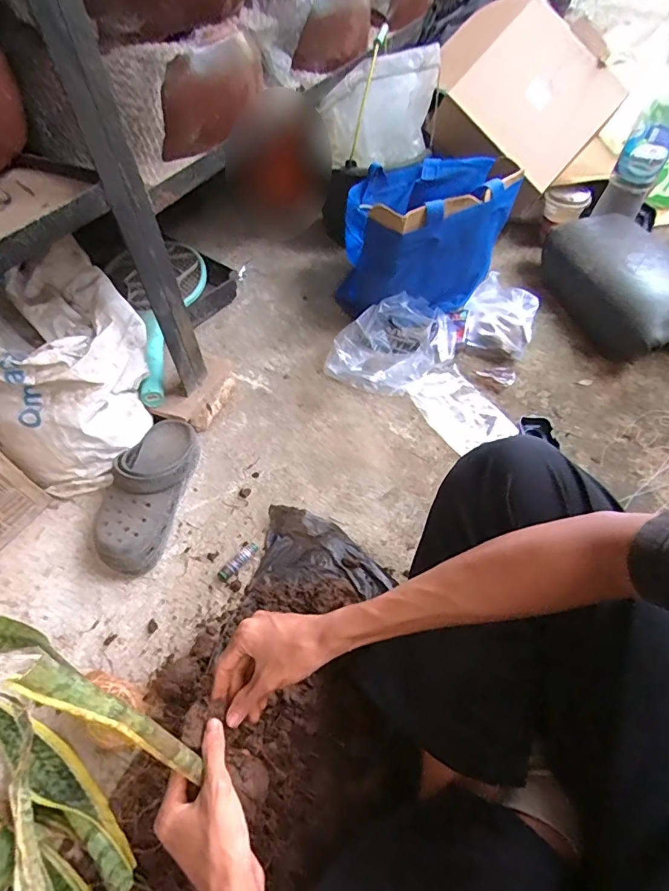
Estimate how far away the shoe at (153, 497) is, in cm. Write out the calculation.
Edge pixels: (174, 419), (115, 571)
Real size across the line of sight: about 23.3 cm
Apparent size = sqrt((174 - 115)^2 + (571 - 419)^2) = 163 px
Focal length: about 480 px
Depth = focal length * real size / apparent size = 480 * 23.3 / 163 = 68.6 cm
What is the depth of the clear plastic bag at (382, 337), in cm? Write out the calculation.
Edge pixels: (328, 354), (454, 353)
Real size across the line of sight: about 22.4 cm
Apparent size = sqrt((454 - 328)^2 + (354 - 353)^2) = 126 px
Depth = focal length * real size / apparent size = 480 * 22.4 / 126 = 85.3 cm
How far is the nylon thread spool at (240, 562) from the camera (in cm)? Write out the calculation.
Edge pixels: (255, 544), (220, 580)
Real size across the line of sight: about 7.0 cm
Apparent size = sqrt((255 - 220)^2 + (580 - 544)^2) = 50 px
Depth = focal length * real size / apparent size = 480 * 7.0 / 50 = 67.2 cm
